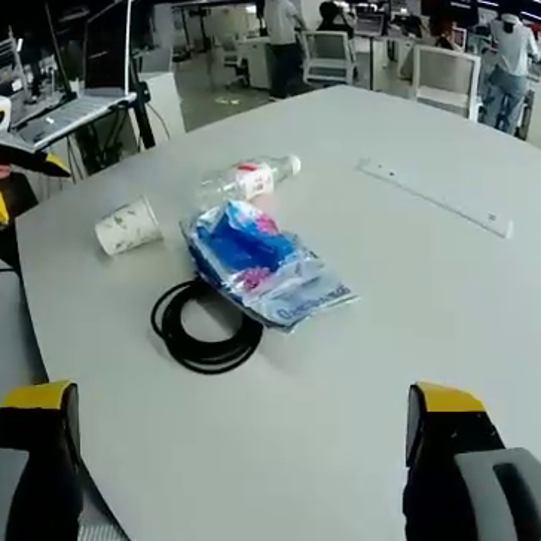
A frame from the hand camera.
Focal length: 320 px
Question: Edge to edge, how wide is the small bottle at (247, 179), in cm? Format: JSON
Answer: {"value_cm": 6}

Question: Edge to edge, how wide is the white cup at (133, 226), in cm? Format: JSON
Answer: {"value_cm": 5}

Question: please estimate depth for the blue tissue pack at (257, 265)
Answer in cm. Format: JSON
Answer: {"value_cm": 30}

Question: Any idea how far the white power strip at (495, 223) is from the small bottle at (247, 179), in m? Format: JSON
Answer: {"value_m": 0.40}

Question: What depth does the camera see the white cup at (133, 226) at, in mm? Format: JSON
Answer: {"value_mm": 390}

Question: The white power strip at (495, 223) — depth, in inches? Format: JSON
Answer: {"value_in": 14}

